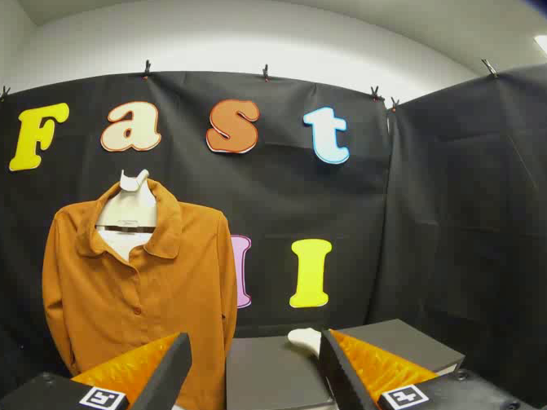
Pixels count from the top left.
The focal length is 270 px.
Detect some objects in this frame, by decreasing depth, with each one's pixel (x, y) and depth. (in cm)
- yellow letter: [310, 253], 102.7 cm
- brown letter s: [232, 130], 96.4 cm
- yellow letter: [134, 125], 88.2 cm
- white plastic object: [134, 205], 52.0 cm

